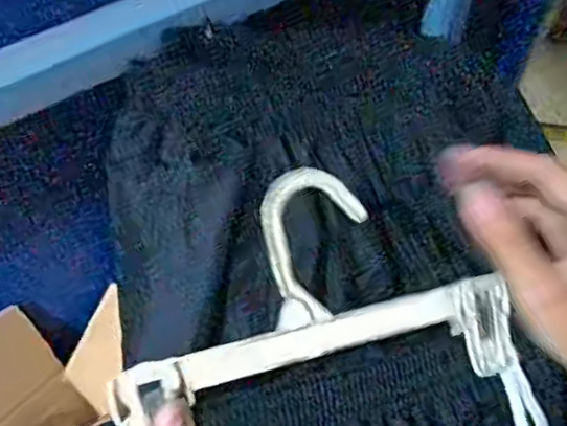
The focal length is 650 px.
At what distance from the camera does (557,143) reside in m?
1.83

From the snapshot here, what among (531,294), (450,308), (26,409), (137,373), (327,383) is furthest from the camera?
(26,409)

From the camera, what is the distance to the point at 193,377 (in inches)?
13.67

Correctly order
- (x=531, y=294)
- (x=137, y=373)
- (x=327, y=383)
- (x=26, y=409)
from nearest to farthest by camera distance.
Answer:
(x=531, y=294) → (x=137, y=373) → (x=327, y=383) → (x=26, y=409)

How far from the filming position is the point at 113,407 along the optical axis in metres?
0.34

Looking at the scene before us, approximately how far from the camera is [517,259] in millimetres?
280

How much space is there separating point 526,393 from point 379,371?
101 mm

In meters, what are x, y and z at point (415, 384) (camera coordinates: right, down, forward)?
(0.091, 0.117, 0.434)

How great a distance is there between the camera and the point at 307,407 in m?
0.46

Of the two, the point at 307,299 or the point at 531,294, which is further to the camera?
the point at 307,299

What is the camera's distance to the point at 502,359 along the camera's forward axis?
39.9cm

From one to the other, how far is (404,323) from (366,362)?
0.07 metres

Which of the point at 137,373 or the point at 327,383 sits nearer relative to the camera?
the point at 137,373

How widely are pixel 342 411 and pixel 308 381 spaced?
0.03m

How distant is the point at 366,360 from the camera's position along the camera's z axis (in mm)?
448

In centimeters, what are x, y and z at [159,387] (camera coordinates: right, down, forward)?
(-6.5, 9.2, 34.2)

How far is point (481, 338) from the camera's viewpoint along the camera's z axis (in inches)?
15.79

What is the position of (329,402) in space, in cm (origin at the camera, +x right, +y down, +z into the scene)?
(3.3, 13.6, 45.8)

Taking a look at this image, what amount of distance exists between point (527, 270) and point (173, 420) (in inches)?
7.53

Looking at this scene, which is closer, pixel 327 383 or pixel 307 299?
pixel 307 299

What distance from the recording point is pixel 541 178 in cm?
29.2

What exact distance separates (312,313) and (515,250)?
0.13 metres

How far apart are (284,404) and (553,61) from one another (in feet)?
5.15
